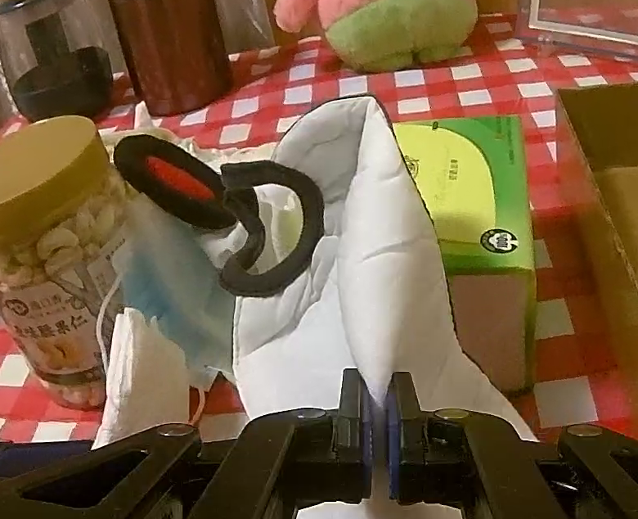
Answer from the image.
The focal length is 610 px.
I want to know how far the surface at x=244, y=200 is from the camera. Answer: Somewhere near 9.4 inches.
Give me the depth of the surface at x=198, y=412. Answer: I'd say 12.0 inches.
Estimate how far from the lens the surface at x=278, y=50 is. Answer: 28.0 inches from the camera.
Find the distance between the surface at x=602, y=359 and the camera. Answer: I'd estimate 10.8 inches.
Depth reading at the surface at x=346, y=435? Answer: The depth is 4.2 inches.
